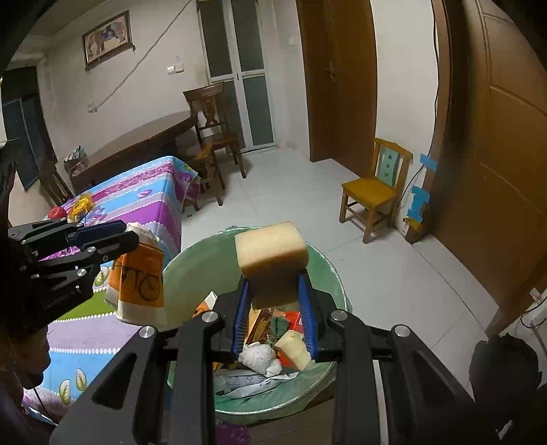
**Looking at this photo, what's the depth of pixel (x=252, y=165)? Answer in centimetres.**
~235.4 cm

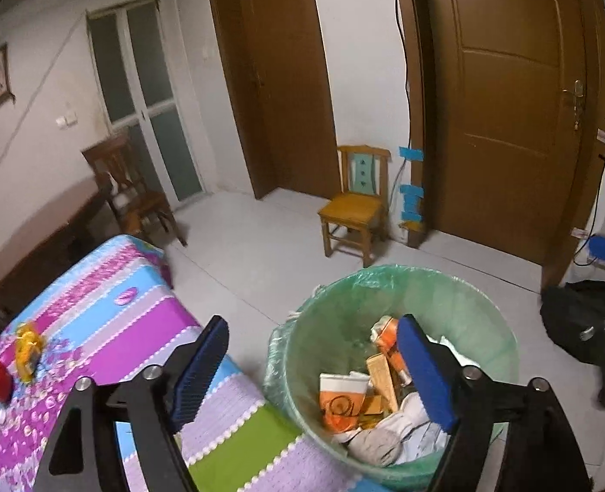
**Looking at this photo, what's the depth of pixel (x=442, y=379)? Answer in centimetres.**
~6.7 cm

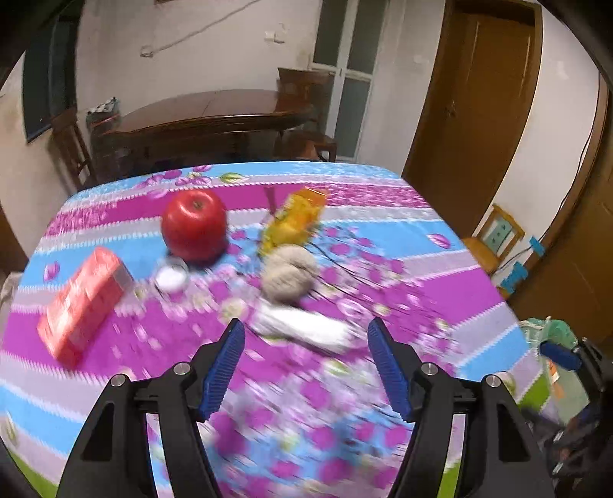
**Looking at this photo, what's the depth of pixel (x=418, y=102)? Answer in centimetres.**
~167.2 cm

